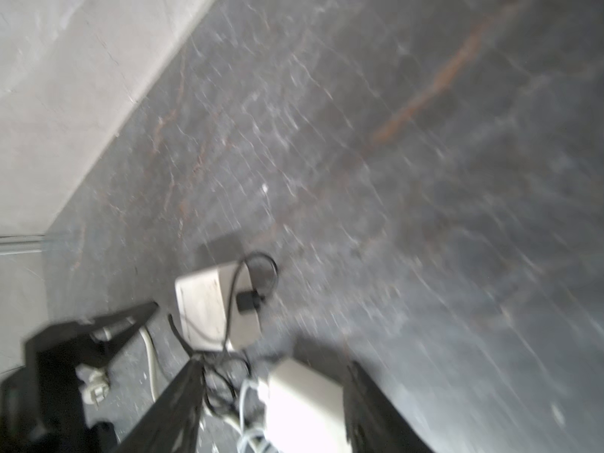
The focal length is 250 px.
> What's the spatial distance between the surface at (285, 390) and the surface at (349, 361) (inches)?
1.6 inches
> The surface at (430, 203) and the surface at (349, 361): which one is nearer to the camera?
the surface at (430, 203)
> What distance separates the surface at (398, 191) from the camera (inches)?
5.5 inches
